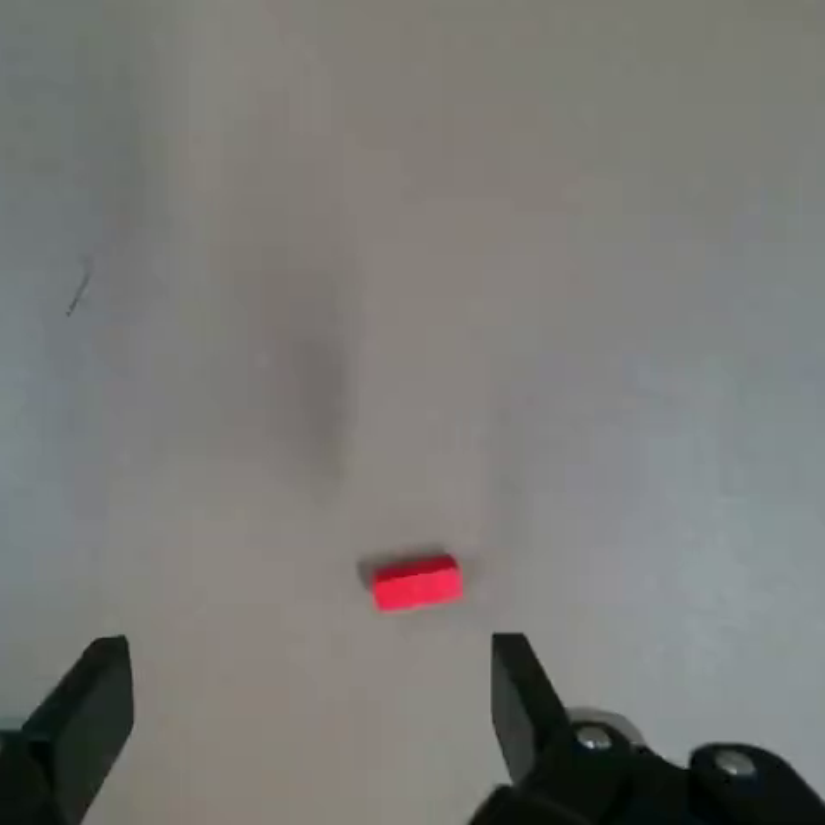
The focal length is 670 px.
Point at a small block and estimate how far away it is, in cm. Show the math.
Location: (420, 583)
Edges: (371, 591), (461, 575)
Apparent size = √((461 − 371)² + (591 − 575)²) = 91 px
Real size ≈ 3.3 cm
Depth = focal length × real size / apparent size = 670 × 3.3 / 91 = 24.3 cm
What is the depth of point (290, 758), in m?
0.26
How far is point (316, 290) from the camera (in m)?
0.24
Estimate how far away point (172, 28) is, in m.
0.23
